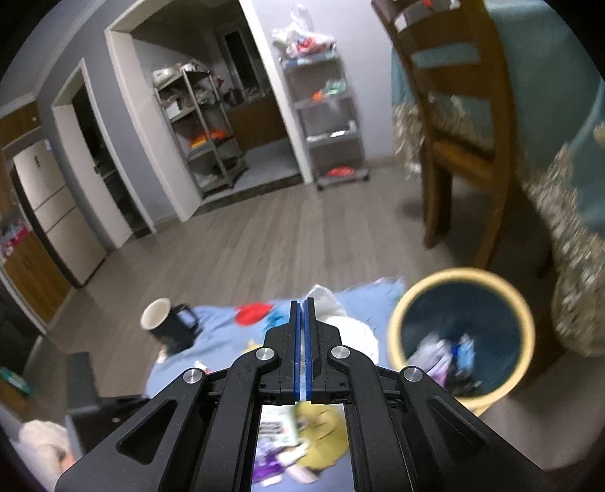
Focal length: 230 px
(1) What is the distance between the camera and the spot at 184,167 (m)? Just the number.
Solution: 1.89
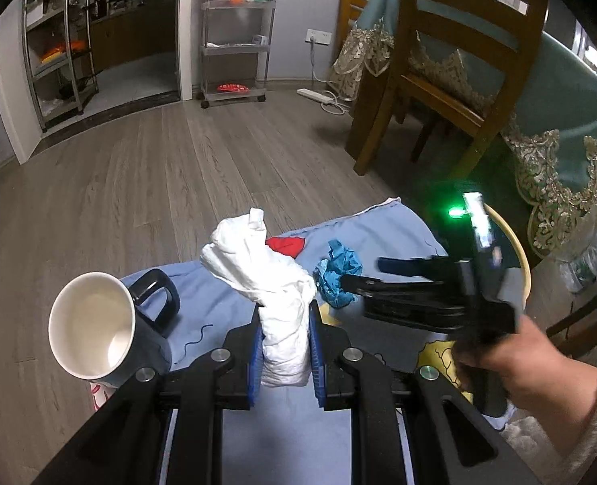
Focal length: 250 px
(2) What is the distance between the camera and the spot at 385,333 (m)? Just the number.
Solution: 0.27
